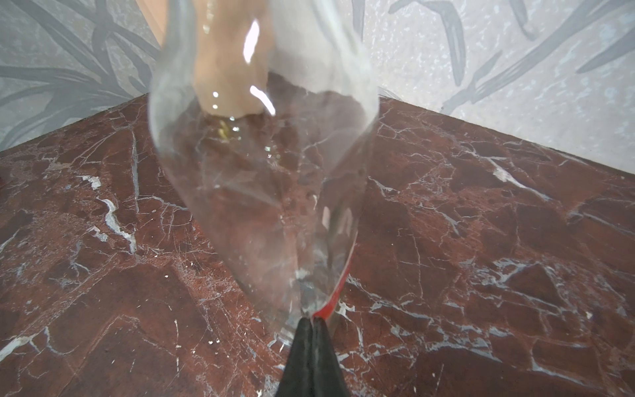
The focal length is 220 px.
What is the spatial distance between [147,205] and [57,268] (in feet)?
0.34

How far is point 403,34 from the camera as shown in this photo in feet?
1.30

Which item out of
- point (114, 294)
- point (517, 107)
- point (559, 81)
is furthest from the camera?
point (517, 107)

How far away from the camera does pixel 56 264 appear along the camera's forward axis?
0.25 metres

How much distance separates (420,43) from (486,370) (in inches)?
17.24

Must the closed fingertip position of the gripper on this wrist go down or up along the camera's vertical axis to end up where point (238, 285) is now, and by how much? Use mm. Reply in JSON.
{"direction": "down", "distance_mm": 30}

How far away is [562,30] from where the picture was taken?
0.29m

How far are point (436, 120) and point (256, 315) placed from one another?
1.311 feet

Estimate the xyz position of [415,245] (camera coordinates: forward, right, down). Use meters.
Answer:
(0.243, 0.115, 0.046)

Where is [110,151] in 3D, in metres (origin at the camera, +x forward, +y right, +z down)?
(0.375, -0.335, -0.076)

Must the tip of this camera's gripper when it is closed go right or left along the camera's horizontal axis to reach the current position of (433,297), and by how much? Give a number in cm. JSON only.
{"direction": "right", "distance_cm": 11.5}

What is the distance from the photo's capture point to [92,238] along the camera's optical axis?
26.6 cm

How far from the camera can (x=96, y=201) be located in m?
0.30

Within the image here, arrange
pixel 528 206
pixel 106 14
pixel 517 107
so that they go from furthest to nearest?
pixel 106 14
pixel 517 107
pixel 528 206

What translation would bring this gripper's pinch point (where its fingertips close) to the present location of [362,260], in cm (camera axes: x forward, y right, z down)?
(14.0, 5.4, 0.9)

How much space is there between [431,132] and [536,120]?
5.92 inches

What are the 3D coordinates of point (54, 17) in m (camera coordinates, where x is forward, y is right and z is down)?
(0.410, -0.471, -0.313)

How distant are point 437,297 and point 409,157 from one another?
19.4cm

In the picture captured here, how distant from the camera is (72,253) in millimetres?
255

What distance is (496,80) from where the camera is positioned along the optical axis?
351mm

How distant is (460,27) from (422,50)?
0.06 meters

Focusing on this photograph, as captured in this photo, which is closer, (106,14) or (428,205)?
(428,205)

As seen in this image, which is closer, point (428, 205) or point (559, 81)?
point (428, 205)

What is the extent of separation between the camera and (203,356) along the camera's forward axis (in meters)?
0.19

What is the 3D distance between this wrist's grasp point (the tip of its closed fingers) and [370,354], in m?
0.12

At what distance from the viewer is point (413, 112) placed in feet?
1.35
